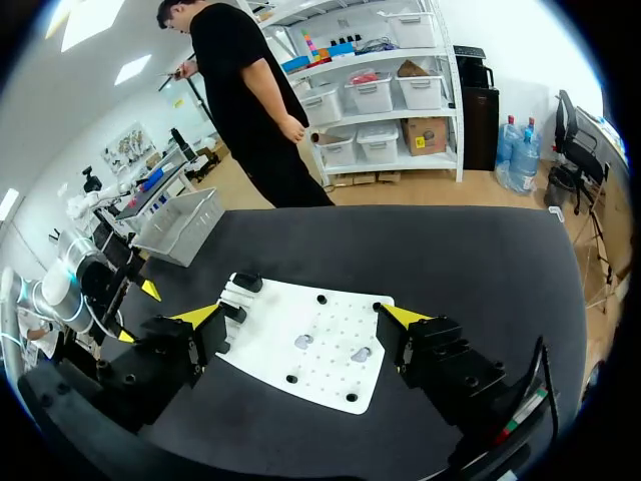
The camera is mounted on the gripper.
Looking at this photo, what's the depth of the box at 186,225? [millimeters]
Depth: 471 millimeters.

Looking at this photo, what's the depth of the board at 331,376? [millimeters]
Depth: 214 millimeters.

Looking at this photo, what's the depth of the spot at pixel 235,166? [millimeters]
Depth: 3178 millimeters.

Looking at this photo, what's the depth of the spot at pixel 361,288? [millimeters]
Depth: 288 millimeters.

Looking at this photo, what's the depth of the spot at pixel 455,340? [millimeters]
Depth: 61 millimeters.

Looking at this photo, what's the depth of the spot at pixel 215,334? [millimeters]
Depth: 89 millimeters.

